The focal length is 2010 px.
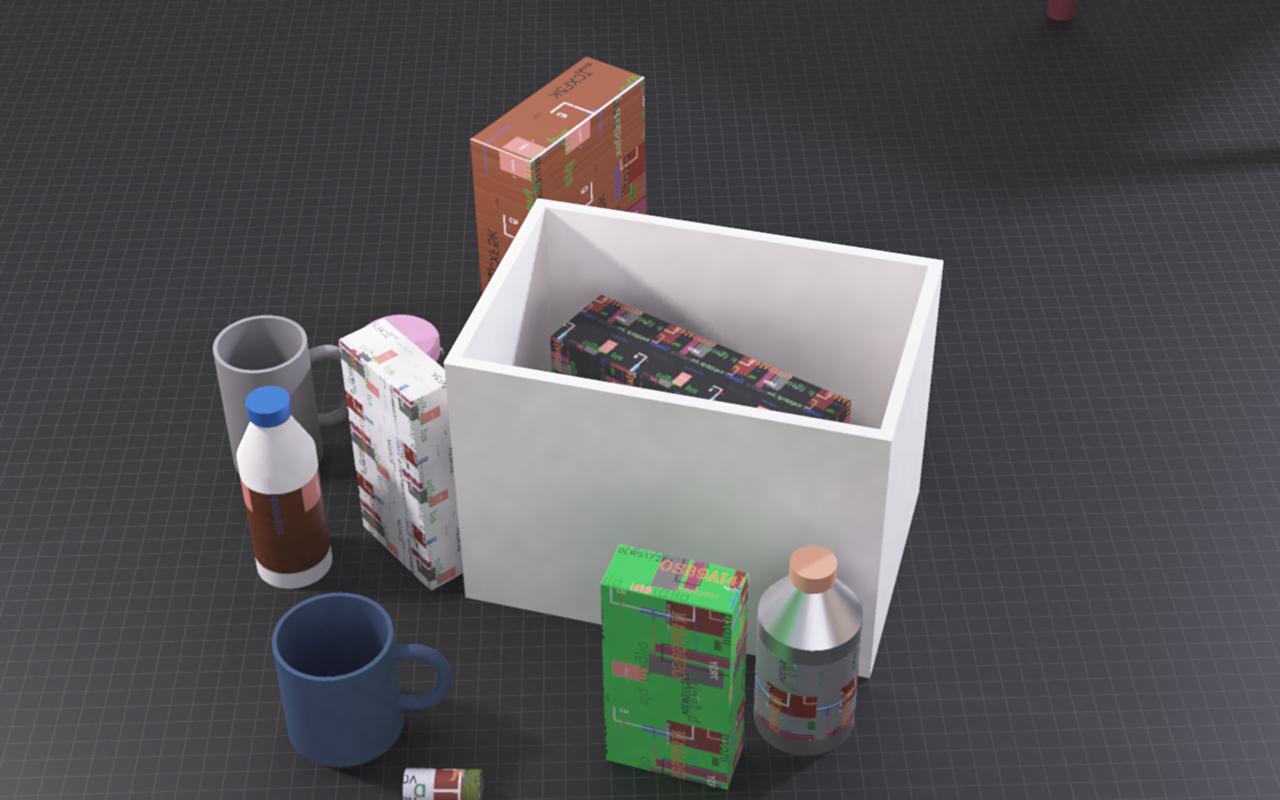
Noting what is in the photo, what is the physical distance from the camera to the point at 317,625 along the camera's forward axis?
4.492ft

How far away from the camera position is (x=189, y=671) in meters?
1.421

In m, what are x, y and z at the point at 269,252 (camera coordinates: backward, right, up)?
(-1.810, -0.333, 0.133)

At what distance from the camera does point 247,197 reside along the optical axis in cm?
187.8

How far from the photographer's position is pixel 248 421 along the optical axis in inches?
60.27

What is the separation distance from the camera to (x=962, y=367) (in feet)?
5.491

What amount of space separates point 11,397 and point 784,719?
723 millimetres

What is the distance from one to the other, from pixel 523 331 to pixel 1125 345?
541 mm

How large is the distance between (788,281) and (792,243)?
1.29 inches

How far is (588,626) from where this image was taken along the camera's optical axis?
4.759 feet

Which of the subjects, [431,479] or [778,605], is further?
[431,479]

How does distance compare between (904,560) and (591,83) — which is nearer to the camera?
(904,560)

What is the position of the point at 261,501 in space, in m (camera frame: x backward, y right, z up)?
(-1.430, -0.269, -0.072)

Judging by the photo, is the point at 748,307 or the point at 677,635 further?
the point at 748,307

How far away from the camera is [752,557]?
1.367m

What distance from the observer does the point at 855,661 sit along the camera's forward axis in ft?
4.338

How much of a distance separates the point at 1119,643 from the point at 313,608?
0.567m
